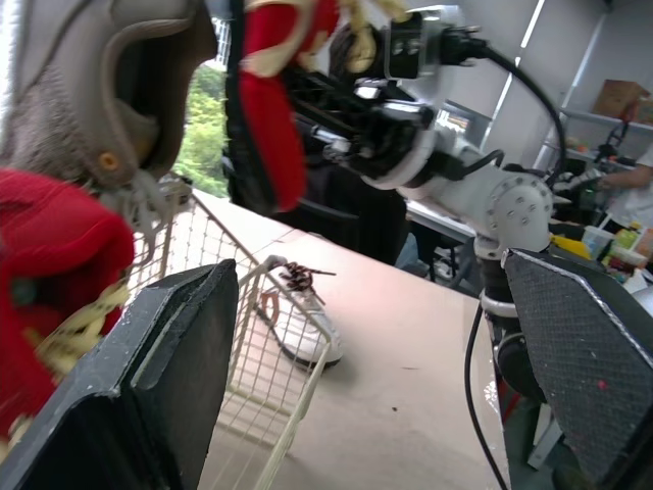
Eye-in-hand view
1. Quick one: depth of point 243,157?
The camera is 16.9cm from point 243,157.
2. If I'm looking through this camera, how far away is point 476,248?
Somewhere near 33.8cm.
3. Which is nearer to the camera, would you say: point 353,236 or point 317,259?
The nearer one is point 317,259.
4. Pick the farther one: point 534,312 or point 88,186.
Looks like point 88,186.
5. Let me know the depth of point 264,414.
The camera is 34.8cm from point 264,414.
6. Q: distance between point 88,186 and point 317,259?
That's roughly 52.4cm.
